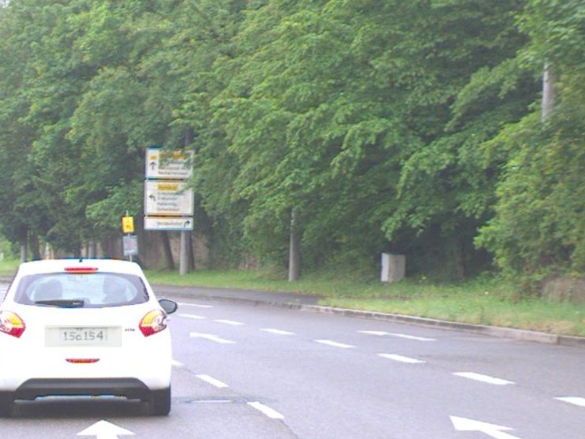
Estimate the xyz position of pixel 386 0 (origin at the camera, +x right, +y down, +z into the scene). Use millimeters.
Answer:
(2426, -5593, 70415)

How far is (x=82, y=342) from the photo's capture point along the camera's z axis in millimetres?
24384

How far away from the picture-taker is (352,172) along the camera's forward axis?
7025 cm

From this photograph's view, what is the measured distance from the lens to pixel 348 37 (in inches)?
2806

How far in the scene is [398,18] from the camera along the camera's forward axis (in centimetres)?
7038

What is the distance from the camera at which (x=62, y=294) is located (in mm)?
24524

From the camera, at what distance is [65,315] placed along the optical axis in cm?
2439

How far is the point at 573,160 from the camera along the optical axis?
49.8 metres

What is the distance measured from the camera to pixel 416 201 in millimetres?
70441

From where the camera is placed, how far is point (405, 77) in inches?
2788

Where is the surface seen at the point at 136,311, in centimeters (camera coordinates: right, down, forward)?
(-140, 82, 2444)

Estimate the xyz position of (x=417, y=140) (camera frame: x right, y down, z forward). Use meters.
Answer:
(3.13, -1.98, 68.96)
